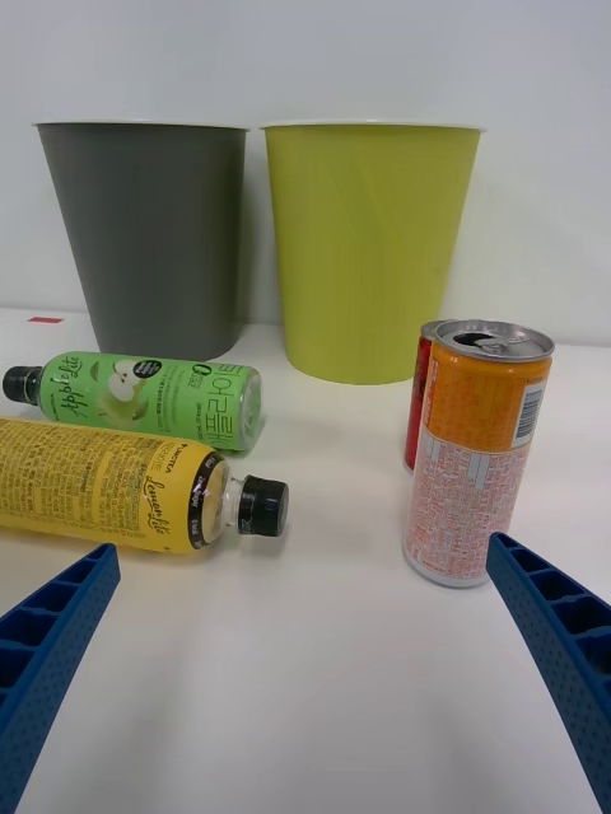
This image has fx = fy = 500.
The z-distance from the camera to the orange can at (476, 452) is 224 mm.
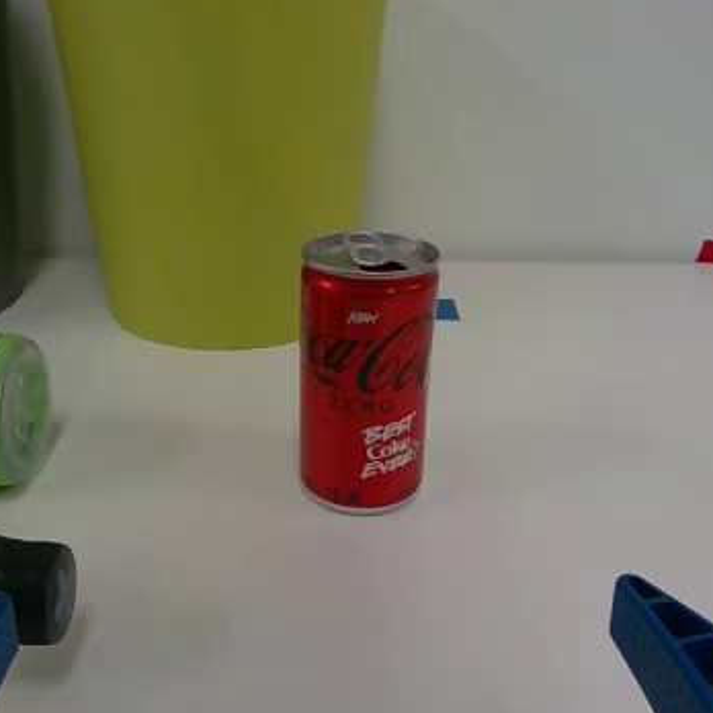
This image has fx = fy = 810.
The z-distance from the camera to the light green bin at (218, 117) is 405 mm.
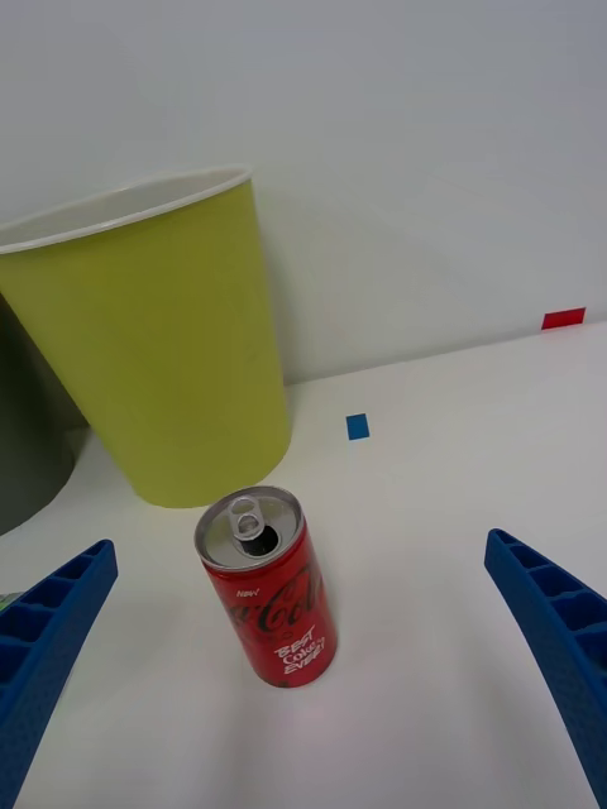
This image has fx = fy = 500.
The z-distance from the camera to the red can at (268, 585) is 219 mm.
